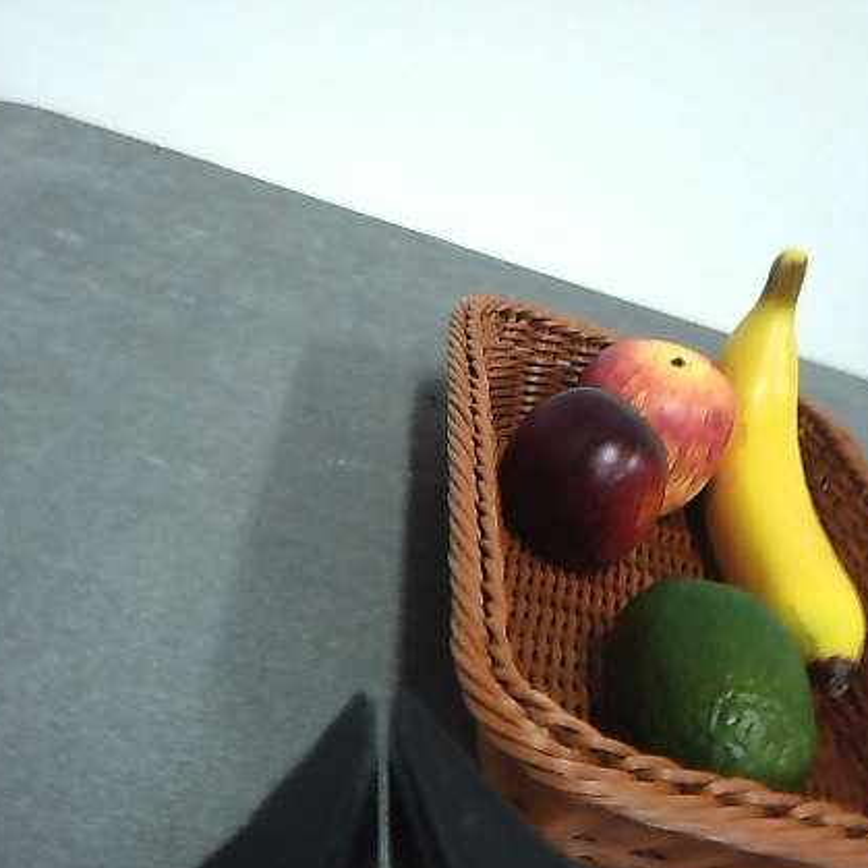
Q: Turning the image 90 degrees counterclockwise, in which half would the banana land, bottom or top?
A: top
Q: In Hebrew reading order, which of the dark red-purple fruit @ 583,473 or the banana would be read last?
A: the dark red-purple fruit
